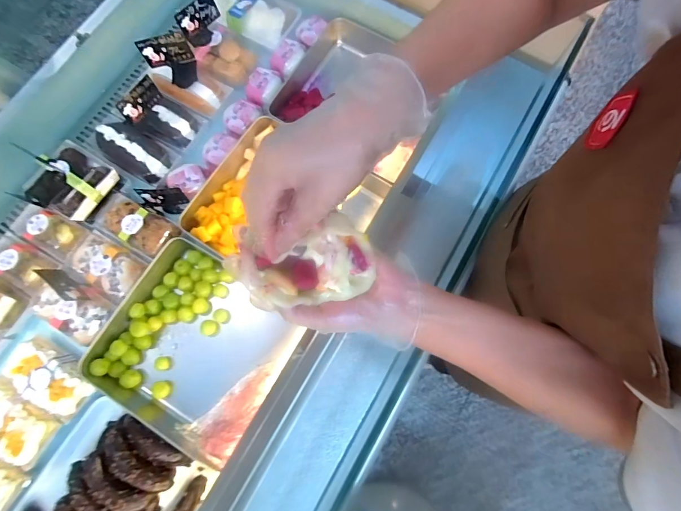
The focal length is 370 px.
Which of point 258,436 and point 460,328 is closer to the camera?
point 460,328

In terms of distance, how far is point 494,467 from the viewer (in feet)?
4.104

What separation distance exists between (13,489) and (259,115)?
0.817m

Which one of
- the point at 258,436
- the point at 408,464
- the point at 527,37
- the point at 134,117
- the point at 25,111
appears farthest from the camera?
the point at 408,464

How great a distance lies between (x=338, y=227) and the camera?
1.057 ft

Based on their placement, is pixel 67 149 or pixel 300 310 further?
pixel 67 149

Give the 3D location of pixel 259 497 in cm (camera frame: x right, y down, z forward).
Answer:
(-10.9, 32.8, 51.1)

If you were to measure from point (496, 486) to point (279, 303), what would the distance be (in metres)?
1.318

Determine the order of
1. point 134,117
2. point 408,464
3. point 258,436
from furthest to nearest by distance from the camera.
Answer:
point 408,464, point 134,117, point 258,436

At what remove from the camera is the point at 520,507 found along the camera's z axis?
4.024ft

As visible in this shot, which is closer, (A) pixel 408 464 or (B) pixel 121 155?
(B) pixel 121 155

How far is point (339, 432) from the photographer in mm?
532

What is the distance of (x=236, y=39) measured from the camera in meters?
0.849

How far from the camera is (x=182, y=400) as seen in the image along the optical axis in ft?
2.325

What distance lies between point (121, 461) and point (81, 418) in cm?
13.8

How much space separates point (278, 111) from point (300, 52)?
156 millimetres

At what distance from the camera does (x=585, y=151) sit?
0.878 feet

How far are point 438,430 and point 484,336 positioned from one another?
1105 mm

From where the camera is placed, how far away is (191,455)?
63.4 cm

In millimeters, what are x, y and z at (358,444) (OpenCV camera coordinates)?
(26, 269, 530)

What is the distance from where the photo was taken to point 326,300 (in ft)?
1.080

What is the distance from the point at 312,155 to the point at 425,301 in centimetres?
16.6

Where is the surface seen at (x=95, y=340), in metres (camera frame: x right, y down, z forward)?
(-0.441, 0.153, 0.686)
